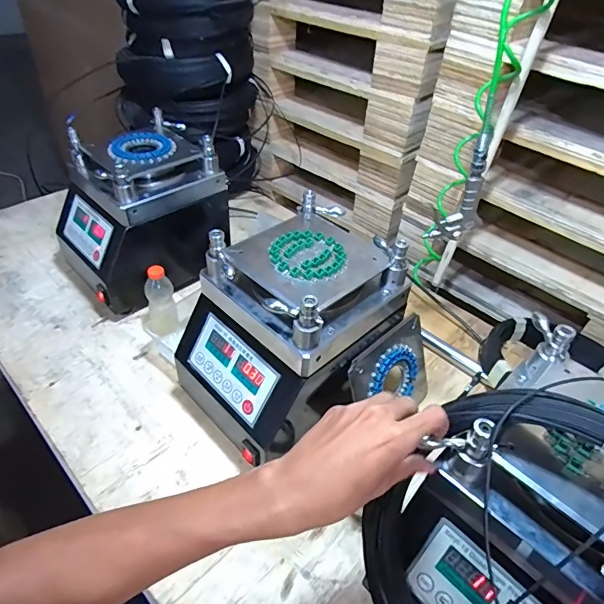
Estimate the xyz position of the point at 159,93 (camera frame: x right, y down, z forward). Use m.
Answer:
(-0.347, -0.508, 1.074)

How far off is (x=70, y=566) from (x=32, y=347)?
0.60 m

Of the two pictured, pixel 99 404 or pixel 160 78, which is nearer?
pixel 99 404

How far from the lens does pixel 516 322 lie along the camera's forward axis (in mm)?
853

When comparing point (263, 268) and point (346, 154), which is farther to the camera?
point (346, 154)

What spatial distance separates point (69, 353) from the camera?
0.81 metres

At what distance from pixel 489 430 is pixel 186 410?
498 millimetres

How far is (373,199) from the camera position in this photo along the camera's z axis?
115.9cm

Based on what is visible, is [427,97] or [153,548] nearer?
[153,548]

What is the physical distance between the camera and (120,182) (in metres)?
0.73

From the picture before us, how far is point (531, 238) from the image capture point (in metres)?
1.01

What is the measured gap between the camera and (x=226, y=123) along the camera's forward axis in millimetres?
1115

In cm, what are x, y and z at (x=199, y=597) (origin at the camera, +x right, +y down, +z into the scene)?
(-12.5, 35.9, 53.5)

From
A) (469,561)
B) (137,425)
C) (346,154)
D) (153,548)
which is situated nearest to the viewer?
(153,548)

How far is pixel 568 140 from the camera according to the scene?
77.5 centimetres

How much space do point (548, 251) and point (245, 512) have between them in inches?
34.57

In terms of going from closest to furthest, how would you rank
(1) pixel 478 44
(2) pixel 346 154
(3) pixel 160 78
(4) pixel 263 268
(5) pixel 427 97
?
(4) pixel 263 268, (1) pixel 478 44, (5) pixel 427 97, (3) pixel 160 78, (2) pixel 346 154

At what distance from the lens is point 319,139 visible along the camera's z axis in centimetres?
129.9

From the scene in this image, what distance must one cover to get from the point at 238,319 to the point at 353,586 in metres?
0.37

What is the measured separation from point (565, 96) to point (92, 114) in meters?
1.33

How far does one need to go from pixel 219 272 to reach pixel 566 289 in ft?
2.27

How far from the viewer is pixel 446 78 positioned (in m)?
0.86

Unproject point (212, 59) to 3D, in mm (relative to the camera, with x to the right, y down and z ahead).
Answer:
(-209, -566, 1029)
